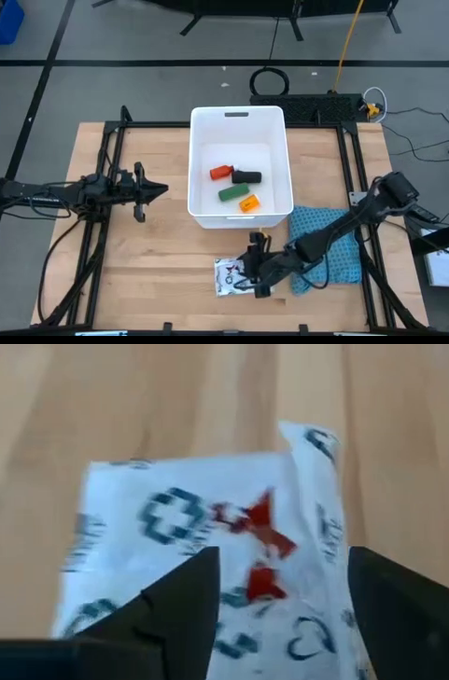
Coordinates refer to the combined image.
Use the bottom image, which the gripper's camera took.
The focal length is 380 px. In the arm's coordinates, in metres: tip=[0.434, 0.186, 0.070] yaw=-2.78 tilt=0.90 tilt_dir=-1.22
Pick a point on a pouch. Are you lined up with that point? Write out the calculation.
Pouch: pixel (172, 518)
Going straight down, the gripper lands at: (277, 580)
Offset right in the picture ~ -0.037 m
Offset up in the picture ~ 0.026 m
Picture right, in the arm's axes = (cos(yaw), sin(yaw)) = (cos(-2.78), sin(-2.78)) = (-0.935, -0.354)
Picture up, in the arm's axes = (-sin(yaw), cos(yaw)) = (0.354, -0.935)
Move = offset right * picture right + offset up * picture up = -0.037 * (-0.935, -0.354) + 0.026 * (0.354, -0.935) = (0.044, -0.011) m
New position = tip + move = (0.434, 0.186) + (0.044, -0.011) = (0.478, 0.175) m
Length of the move = sqrt(0.044**2 + (-0.011)**2) = 0.045 m
Lined up (within 0.02 m)? 0.045 >= 0.02, so no
